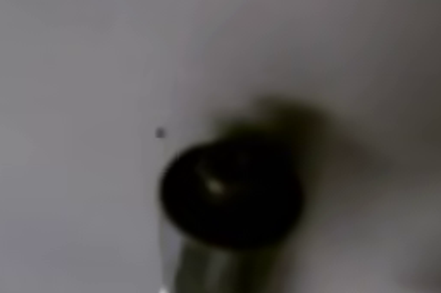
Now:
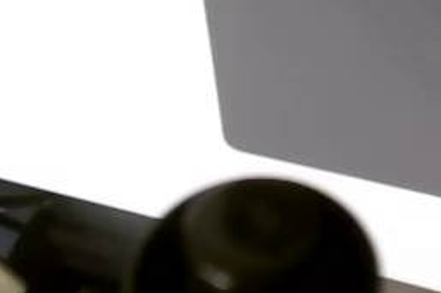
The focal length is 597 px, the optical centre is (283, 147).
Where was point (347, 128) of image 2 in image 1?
out of view
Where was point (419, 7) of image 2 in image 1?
out of view
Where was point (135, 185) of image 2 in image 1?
out of view
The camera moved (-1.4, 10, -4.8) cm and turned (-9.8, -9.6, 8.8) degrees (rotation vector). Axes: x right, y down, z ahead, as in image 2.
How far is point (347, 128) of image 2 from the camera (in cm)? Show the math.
Match in image 1: out of view, so can't triangulate
Depth by eye ≈ 27.9 cm
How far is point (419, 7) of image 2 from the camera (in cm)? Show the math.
Match in image 1: out of view, so can't triangulate
Depth by eye ≈ 21.1 cm
